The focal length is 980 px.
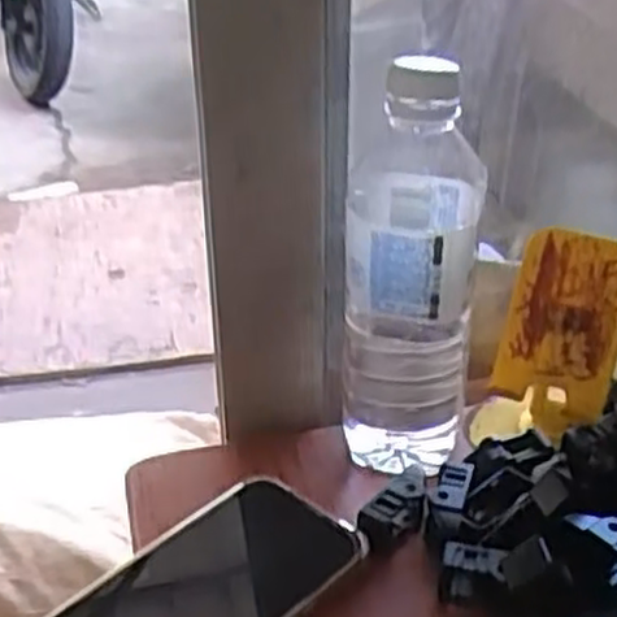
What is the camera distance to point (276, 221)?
0.51 meters

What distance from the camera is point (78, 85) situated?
277.5cm

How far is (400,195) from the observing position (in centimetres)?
50.8

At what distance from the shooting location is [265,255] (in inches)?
20.68

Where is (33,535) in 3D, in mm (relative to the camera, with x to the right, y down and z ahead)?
(-278, 233, 1016)

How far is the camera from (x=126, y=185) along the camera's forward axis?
7.645ft

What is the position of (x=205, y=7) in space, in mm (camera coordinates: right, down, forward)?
(-46, -139, 476)

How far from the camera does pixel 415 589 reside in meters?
0.46

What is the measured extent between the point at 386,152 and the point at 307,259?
7.2 cm

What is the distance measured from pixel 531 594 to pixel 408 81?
23.4 centimetres

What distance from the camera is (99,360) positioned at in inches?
69.27

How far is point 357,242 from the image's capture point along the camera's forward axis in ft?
1.51

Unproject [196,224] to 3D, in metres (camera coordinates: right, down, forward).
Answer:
(-0.225, -0.170, 2.071)

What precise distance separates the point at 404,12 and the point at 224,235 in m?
0.15

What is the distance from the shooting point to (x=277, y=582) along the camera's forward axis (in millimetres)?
479

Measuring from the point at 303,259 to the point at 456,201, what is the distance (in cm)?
8.5

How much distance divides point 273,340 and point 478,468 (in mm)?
134
